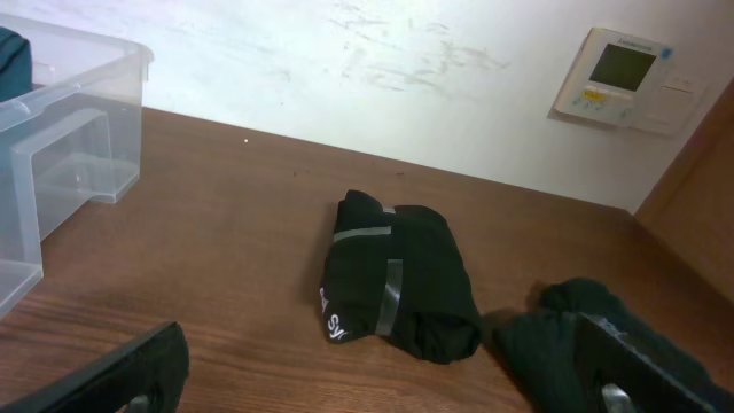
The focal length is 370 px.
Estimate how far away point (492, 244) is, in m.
0.474
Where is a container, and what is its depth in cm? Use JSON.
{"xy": [70, 124], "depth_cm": 27.2}
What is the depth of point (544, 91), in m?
0.571
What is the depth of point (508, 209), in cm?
57.4
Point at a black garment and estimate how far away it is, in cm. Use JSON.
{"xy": [437, 333], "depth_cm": 28.5}
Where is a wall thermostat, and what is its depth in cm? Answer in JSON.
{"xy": [610, 92], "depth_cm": 56.5}
